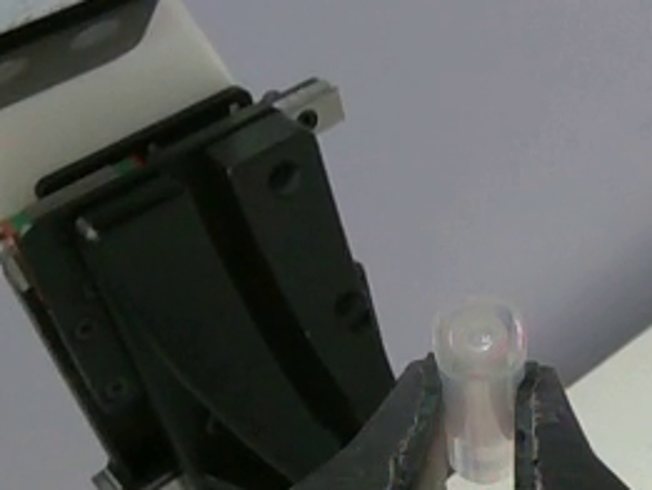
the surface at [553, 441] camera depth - 0.105m
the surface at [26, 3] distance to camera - 0.166m
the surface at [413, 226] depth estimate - 0.661m
